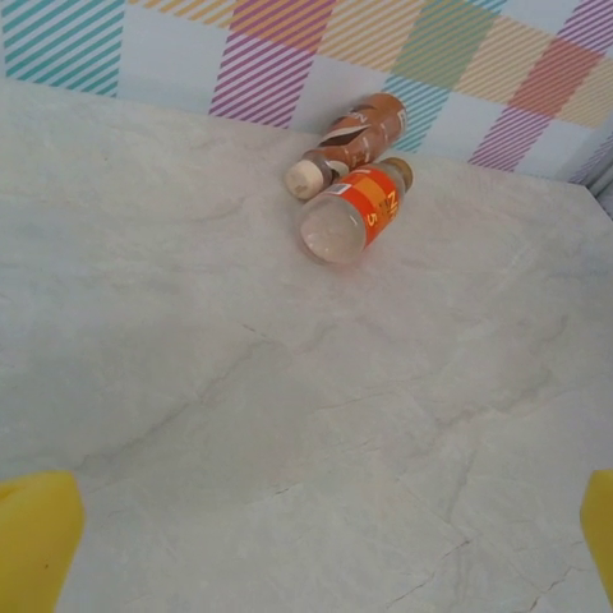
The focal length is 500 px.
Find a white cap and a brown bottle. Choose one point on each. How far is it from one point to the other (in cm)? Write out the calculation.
White cap: pixel (304, 178), depth ≈ 44.6 cm
Brown bottle: pixel (358, 137), depth ≈ 47.6 cm
Offset in the image plane ≈ 6.8 cm
Depth offset = 47.6 - 44.6 = 3.0 cm
Distance = √(offset in the image plane² + depth offset²) = √(6.8² + 3.0²) = 7.4 cm
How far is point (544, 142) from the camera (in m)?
0.68
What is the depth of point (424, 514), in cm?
31.9
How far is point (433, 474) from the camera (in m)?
0.34
